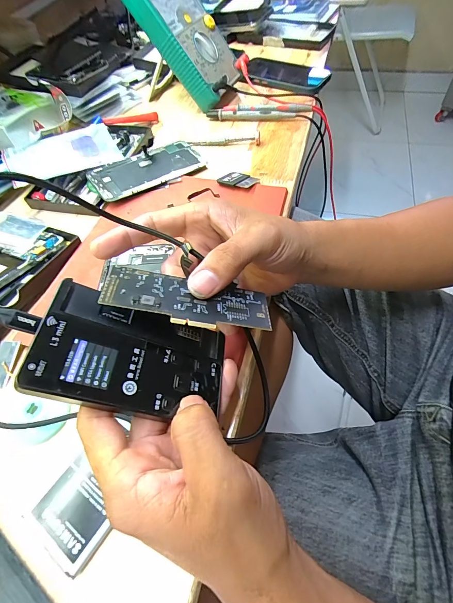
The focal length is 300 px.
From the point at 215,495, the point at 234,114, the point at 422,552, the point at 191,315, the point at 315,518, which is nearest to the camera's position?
the point at 215,495

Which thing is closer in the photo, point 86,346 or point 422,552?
point 86,346

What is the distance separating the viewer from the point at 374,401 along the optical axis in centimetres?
39.4

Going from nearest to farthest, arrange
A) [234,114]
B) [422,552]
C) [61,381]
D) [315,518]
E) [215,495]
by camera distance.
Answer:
[215,495]
[61,381]
[422,552]
[315,518]
[234,114]

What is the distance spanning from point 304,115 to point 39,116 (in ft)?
1.278

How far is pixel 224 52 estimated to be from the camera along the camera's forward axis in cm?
46.1

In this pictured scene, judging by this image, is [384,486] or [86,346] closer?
[86,346]

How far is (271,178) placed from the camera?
36.9cm

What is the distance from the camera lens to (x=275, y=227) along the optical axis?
0.658ft

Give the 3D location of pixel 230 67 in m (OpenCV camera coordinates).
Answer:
(0.007, -0.360, 0.469)

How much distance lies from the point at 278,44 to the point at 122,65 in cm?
31.2

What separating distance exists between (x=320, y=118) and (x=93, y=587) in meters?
0.599

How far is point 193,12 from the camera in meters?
0.439

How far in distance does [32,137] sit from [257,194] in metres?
0.337

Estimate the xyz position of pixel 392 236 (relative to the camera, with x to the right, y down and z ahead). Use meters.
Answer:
(0.151, -0.059, 0.277)

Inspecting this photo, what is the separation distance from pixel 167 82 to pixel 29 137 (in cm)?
24.3

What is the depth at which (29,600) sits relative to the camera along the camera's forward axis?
17.3cm

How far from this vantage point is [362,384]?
39.9 cm

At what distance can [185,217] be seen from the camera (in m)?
0.217

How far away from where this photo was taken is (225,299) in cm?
19.3

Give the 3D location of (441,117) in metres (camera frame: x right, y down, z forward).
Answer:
(1.200, -1.027, 1.703)

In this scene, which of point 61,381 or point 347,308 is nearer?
point 61,381

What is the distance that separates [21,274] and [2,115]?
29.2 centimetres
